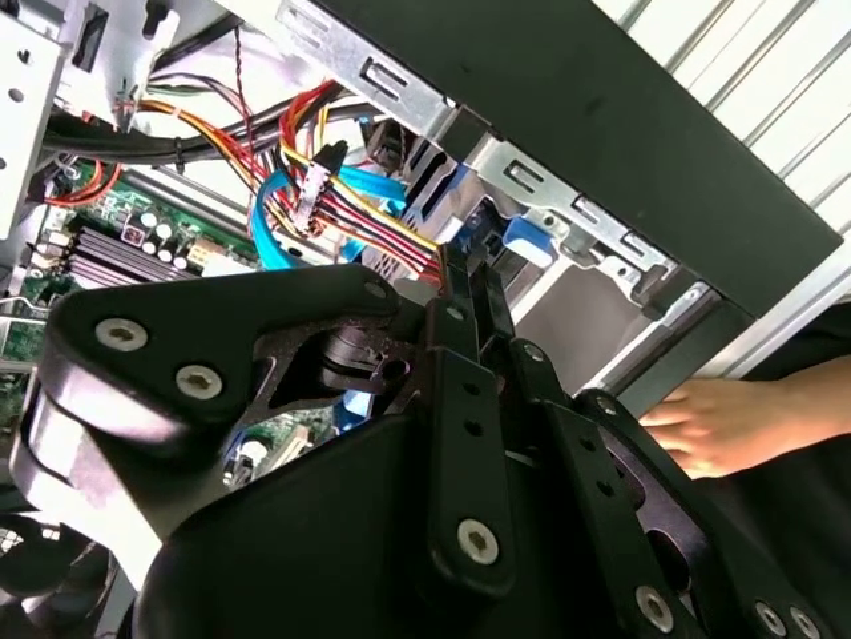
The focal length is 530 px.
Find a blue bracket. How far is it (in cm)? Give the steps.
Pixel: (516, 246)
Endpoints: (506, 228), (553, 255)
Apparent span = sqrt((553 - 506)^2 + (255 - 228)^2) = 54 px
Physical span ≈ 1.8 cm
Depth = focal length * physical span / apparent span = 530 * 1.8 / 54 = 17.7 cm
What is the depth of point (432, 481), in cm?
7.0
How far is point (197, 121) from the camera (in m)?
0.23
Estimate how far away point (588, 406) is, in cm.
12.1
